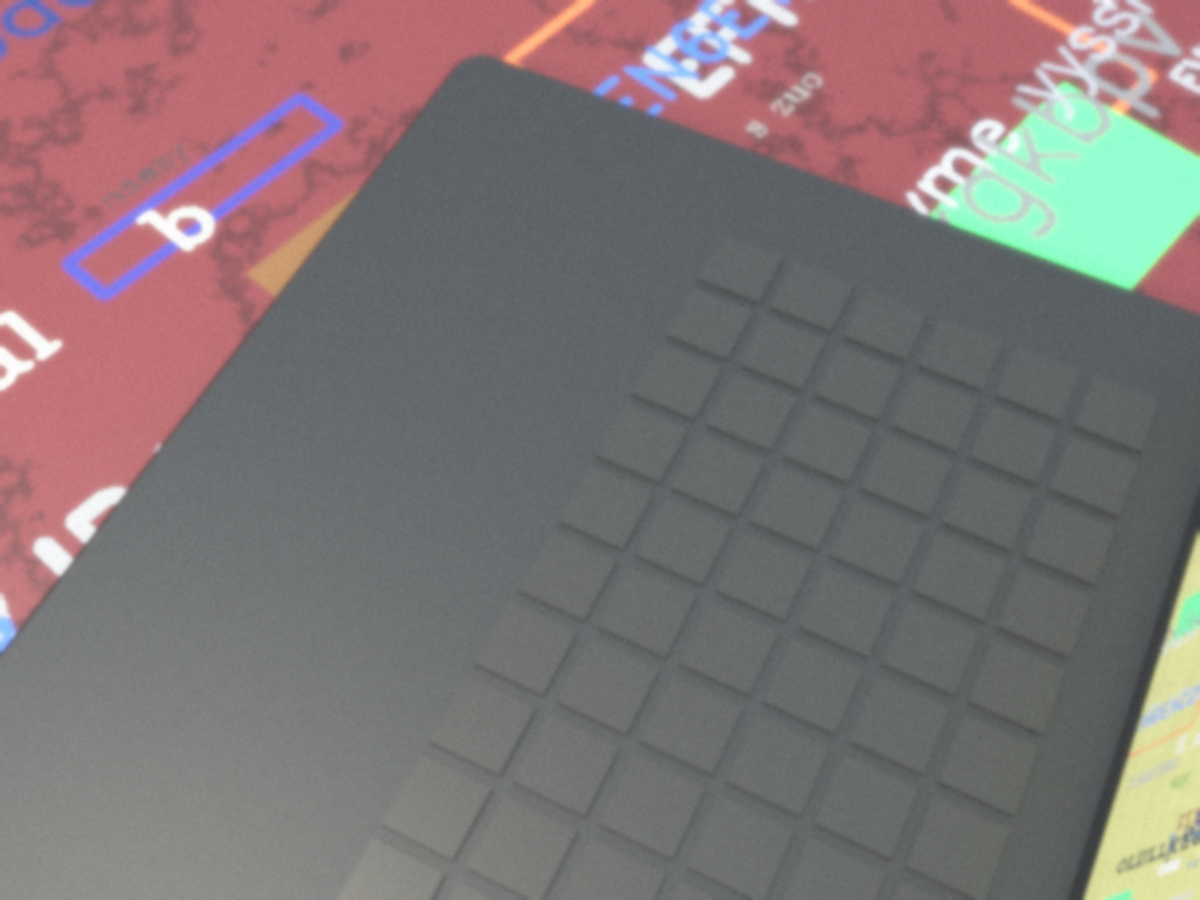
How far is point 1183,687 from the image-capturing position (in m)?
0.283

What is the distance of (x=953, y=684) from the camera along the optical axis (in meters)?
0.306

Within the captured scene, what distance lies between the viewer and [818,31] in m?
0.428

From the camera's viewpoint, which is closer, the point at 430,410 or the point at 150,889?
the point at 150,889

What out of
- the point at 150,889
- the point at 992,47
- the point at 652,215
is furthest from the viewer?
the point at 992,47

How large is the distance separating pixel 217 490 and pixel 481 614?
0.067 m

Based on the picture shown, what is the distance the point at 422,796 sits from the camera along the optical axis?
29.2 cm

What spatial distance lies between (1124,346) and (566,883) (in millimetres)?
185

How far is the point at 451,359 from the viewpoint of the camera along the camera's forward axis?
0.349 meters

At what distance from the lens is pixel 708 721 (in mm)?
301

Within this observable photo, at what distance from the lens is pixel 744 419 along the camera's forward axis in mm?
340

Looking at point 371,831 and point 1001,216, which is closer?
point 371,831

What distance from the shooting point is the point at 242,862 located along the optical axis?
28.5 cm

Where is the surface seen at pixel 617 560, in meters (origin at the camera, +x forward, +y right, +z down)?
(0.321, 0.004, 0.024)

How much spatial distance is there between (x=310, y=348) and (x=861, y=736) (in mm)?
155

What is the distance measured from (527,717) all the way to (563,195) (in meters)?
0.142

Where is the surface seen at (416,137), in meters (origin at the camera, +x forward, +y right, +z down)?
(0.387, -0.048, -0.082)

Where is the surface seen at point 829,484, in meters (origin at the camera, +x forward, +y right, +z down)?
(0.332, 0.052, 0.008)

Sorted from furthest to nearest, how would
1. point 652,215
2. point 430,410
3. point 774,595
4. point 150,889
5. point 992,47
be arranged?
1. point 992,47
2. point 652,215
3. point 430,410
4. point 774,595
5. point 150,889

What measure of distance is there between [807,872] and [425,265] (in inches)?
6.74

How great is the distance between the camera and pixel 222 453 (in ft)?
1.096

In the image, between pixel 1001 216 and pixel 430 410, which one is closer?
pixel 430 410

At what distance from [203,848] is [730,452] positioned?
0.140 m
